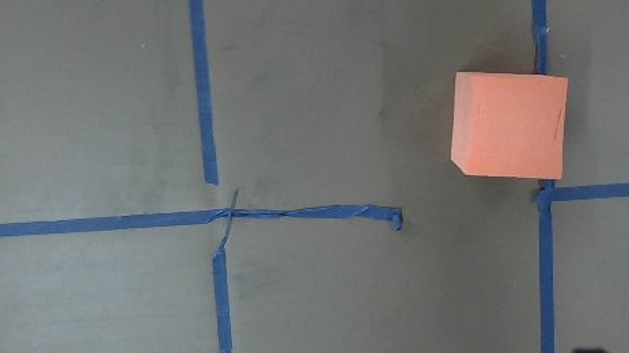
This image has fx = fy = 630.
Operator: Quick one: is the orange block under 10 cm wide? Reply YES or NO.
Robot: YES
Operator: Find the distance between the orange block and the camera. I need it in centimetres.
Robot: The orange block sits about 38.4 cm away.
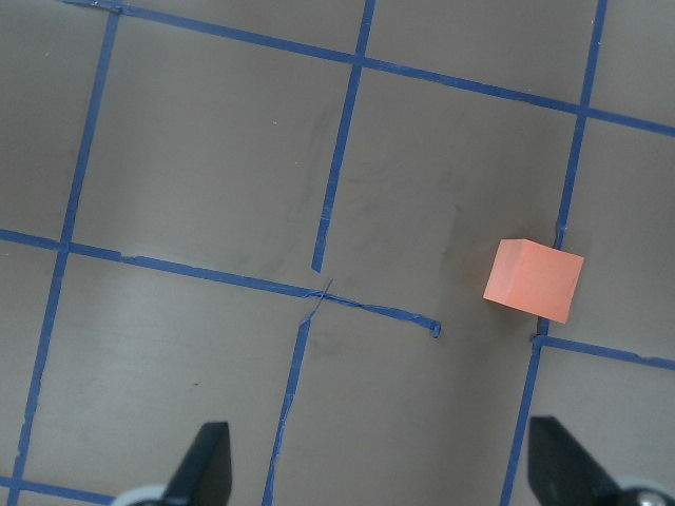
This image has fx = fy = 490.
Operator: Find the distance between the orange block and the camera. I need it in centimetres.
Robot: The orange block sits about 43.6 cm away.
